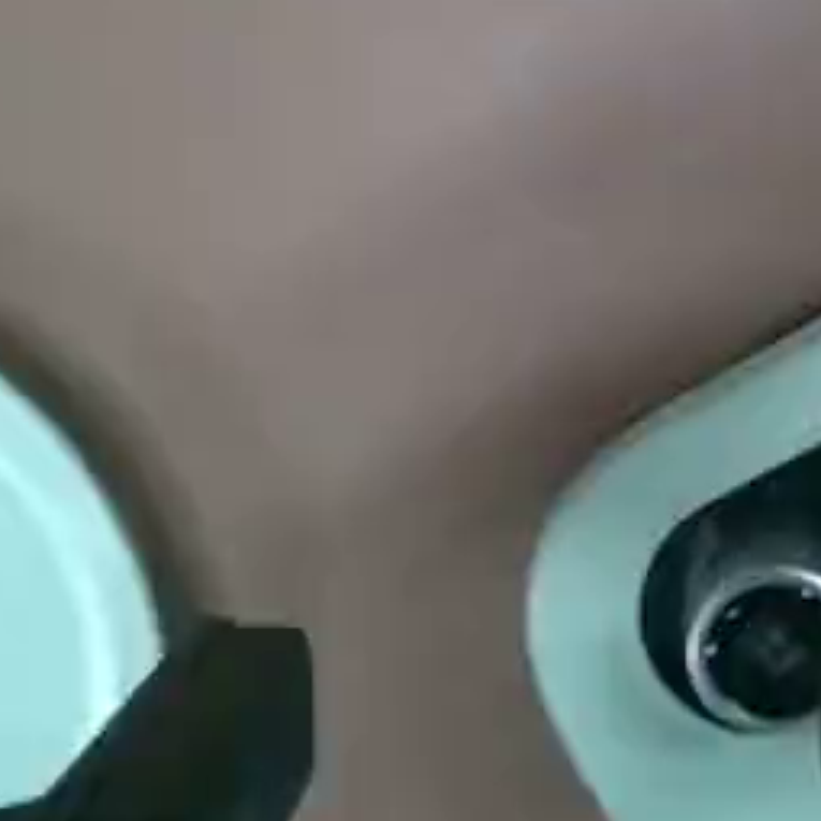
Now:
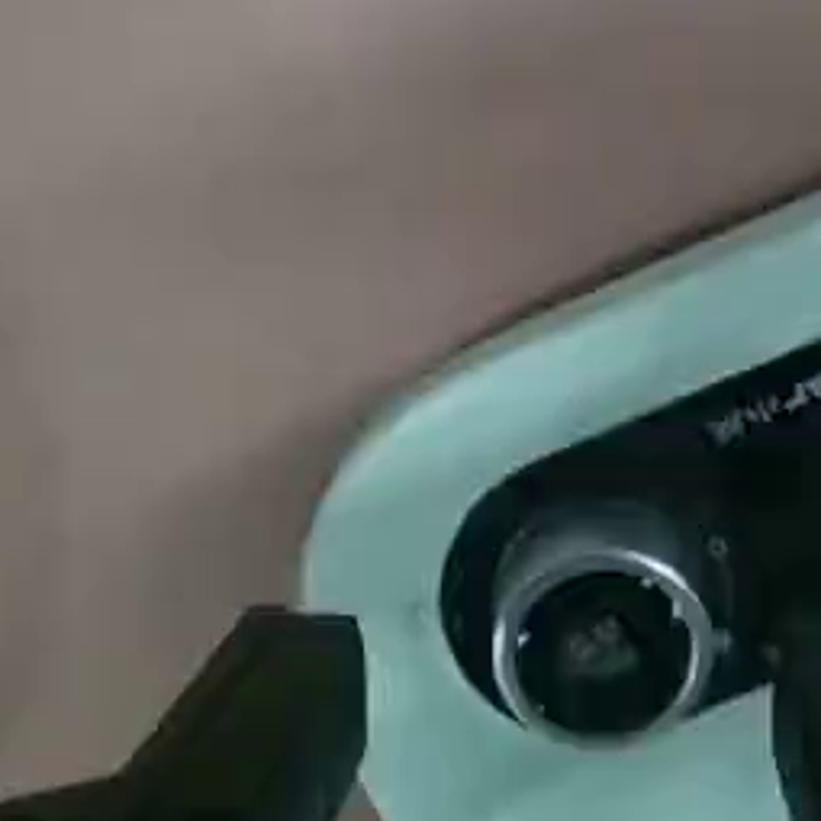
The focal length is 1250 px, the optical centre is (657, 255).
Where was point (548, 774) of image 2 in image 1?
[740, 757]
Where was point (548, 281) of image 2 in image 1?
[692, 355]
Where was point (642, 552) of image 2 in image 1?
[801, 569]
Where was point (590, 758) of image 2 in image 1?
[774, 739]
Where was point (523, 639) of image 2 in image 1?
[711, 648]
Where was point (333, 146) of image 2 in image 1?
[505, 260]
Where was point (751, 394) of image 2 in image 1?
out of view
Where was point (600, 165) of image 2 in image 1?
[727, 255]
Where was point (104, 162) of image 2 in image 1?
[322, 290]
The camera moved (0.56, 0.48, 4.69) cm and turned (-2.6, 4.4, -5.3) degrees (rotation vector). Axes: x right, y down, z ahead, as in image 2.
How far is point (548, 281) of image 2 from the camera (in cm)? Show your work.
Same point in image 1: (692, 355)
Lens distortion: small
Corrected for the turn = (692, 355) rotated by (2.6, -4.4, 5.3) degrees = (589, 297)
Parallax in x = 589 - 548 = 41 px
Pixels from centre = 589 - 657 = -68 px
Depth = (focal length · move right - pixels from centre · move ahead) / parallax = (1250 · 0.56 - (-68) · 4.69) / 41 = (700 - (-318.92)) / 41 = 1018.92 / 41 = 24.9 cm
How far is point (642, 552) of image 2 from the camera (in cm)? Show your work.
Same point in image 1: (801, 569)
Lens distortion: small
Corrected for the turn = (801, 569) rotated by (2.6, -4.4, 5.3) degrees = (677, 515)
Parallax in y = 515 - 552 = -37 px
Pixels from centre = 515 - 255 = 260 px
Depth = (focal length · move down - pixels from centre · move ahead) / parallax = (1250 · 0.48 - 260 · 4.69) / (-37) = (600 - 1219.4) / (-37) = -619.4 / (-37) = 16.7 cm
